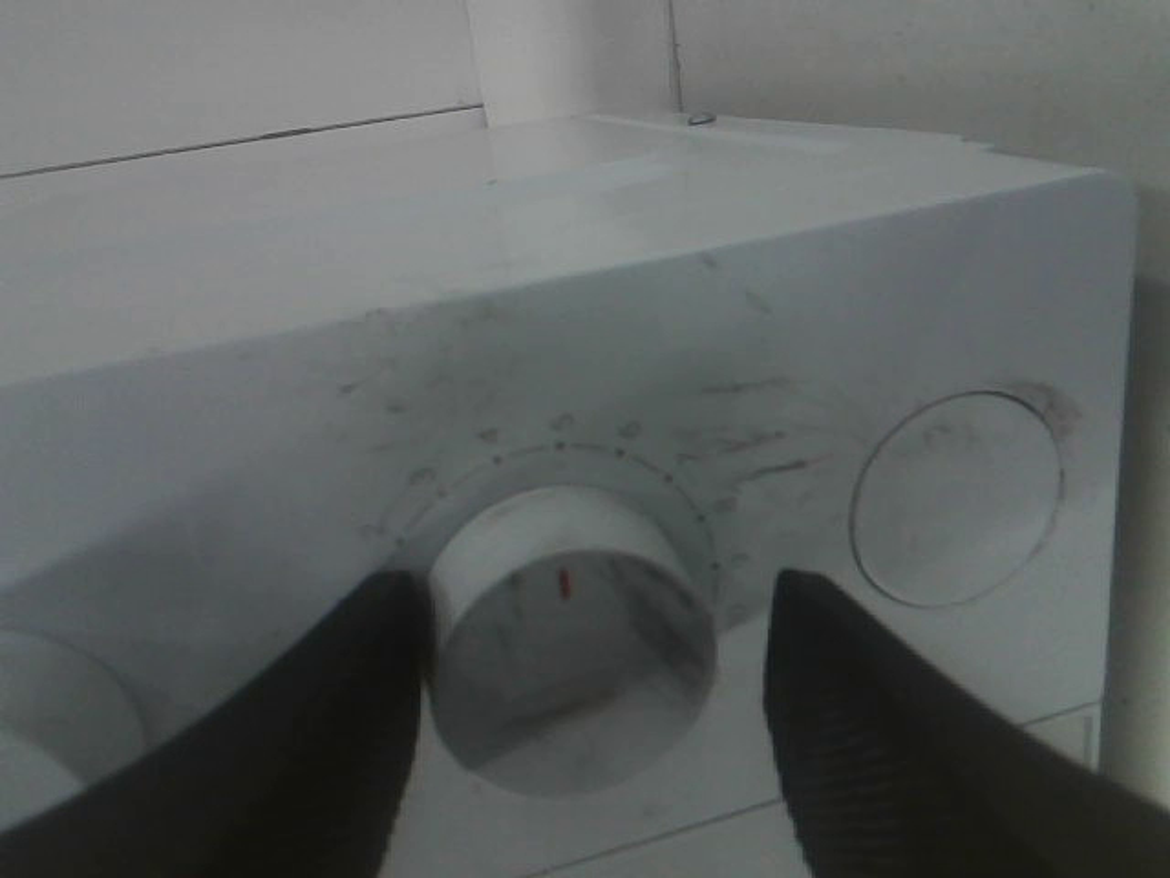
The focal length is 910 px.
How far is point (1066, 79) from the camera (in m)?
0.162
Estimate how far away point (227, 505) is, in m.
0.114
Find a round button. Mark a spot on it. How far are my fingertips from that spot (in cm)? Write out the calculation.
Where the fingertips would meet: pixel (586, 640), depth ≈ 12.0 cm
Round button: pixel (955, 494), depth ≈ 13.8 cm
Ahead = object depth - fingertip depth = 13.8 - 12.0 = 1.8 cm
Right of the fingertips ≈ 5.5 cm
Down from the fingertips ≈ -1.8 cm
Total distance = sqrt(ahead^2 + right^2 + down^2) = sqrt(1.8^2 + 5.5^2 + (-1.8)^2) = 6.1 cm
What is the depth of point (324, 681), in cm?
8.9
